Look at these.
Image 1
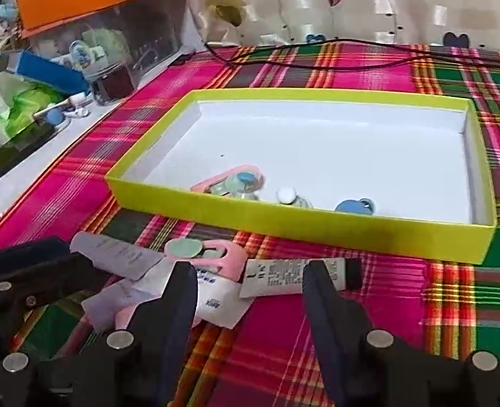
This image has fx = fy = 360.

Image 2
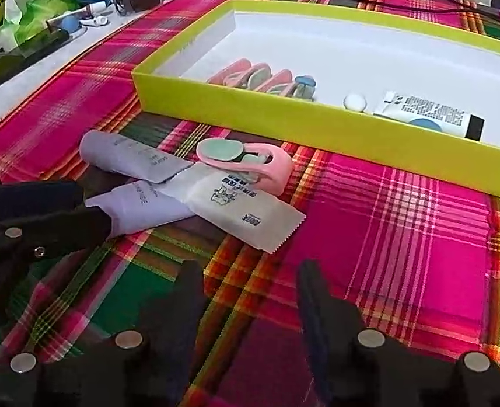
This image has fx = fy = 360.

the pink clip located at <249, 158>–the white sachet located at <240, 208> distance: 29 millimetres
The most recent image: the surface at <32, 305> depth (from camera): 157 millimetres
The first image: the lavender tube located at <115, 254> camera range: 234 millimetres
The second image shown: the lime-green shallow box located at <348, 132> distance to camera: 187 millimetres
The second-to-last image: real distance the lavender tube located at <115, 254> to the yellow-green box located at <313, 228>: 134 millimetres
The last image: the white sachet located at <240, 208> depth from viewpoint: 170 millimetres
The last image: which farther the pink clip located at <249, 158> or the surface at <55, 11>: The surface at <55, 11>
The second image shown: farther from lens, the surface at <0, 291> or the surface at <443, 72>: The surface at <443, 72>
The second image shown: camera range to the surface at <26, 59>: 366 millimetres
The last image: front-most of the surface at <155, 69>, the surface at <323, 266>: The surface at <323, 266>
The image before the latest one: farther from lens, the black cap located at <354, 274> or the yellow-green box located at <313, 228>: The yellow-green box
